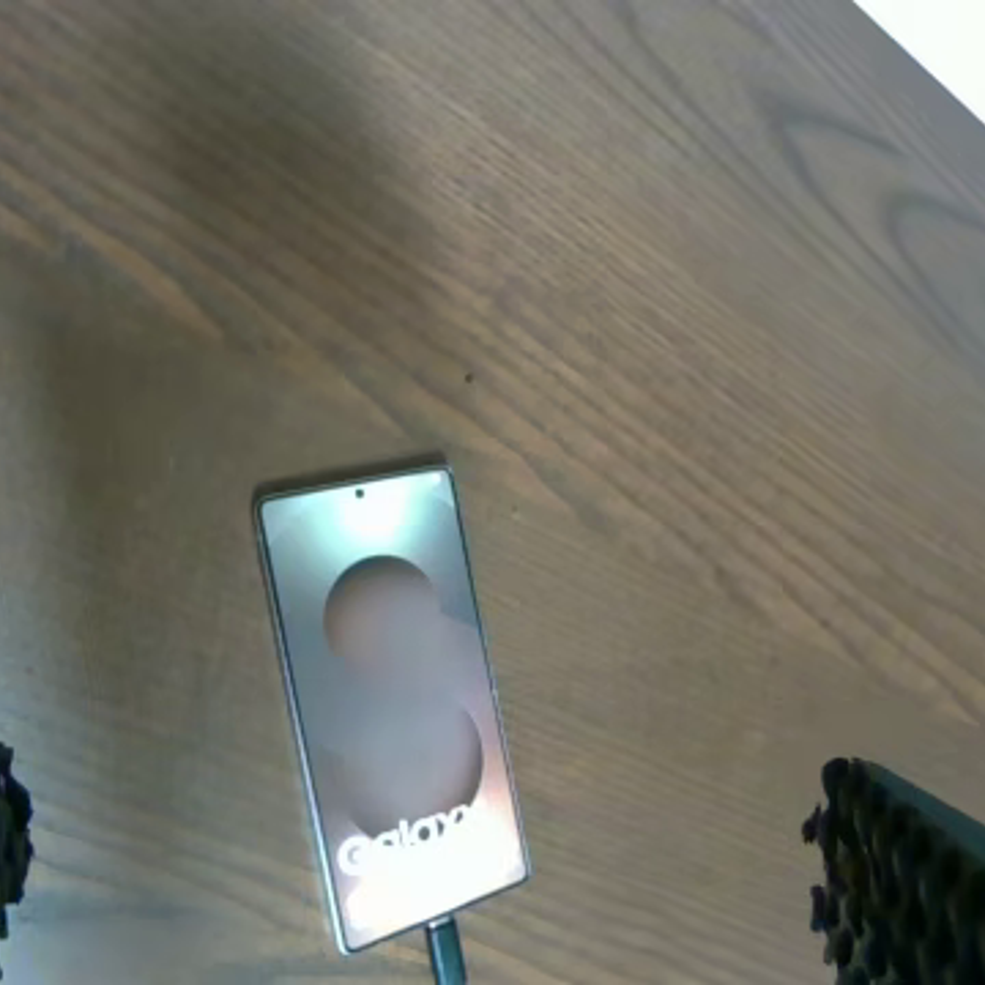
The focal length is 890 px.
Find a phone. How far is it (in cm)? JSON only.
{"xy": [392, 699], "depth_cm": 32.2}
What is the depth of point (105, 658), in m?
0.29
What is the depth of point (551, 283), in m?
0.39
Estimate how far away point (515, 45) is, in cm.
39.3
